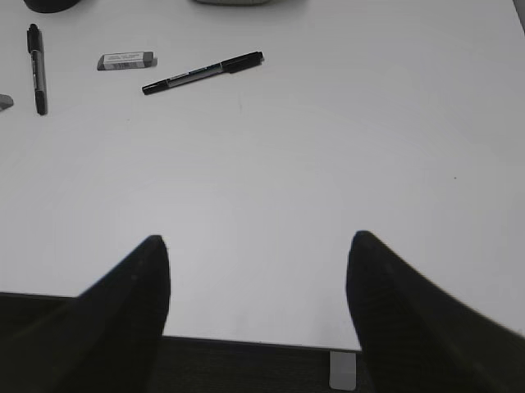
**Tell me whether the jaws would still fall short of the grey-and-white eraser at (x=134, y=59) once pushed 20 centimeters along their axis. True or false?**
True

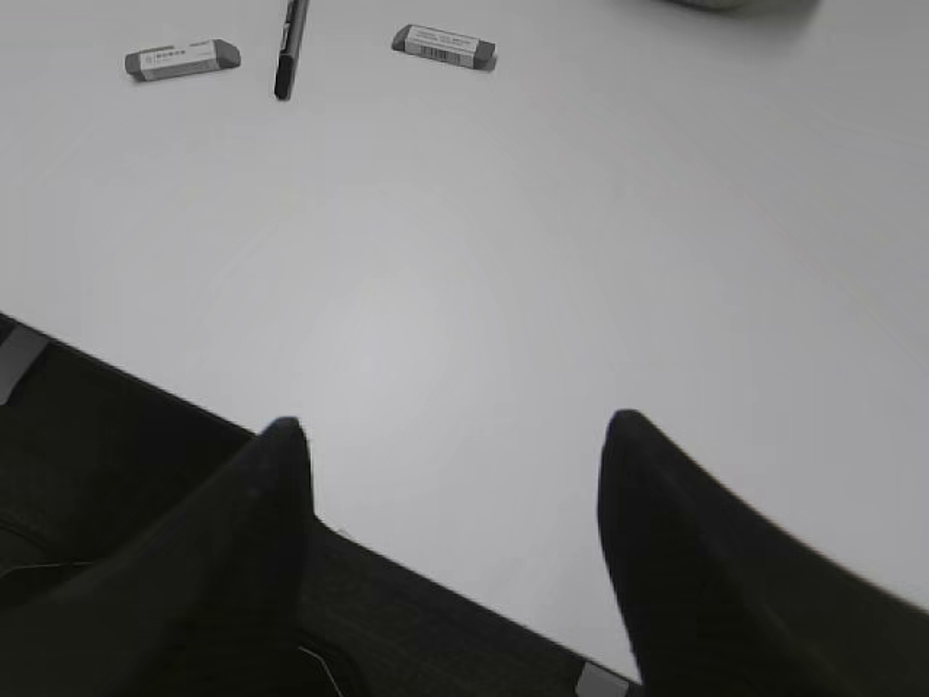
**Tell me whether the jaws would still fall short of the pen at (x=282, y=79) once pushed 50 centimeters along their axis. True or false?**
False

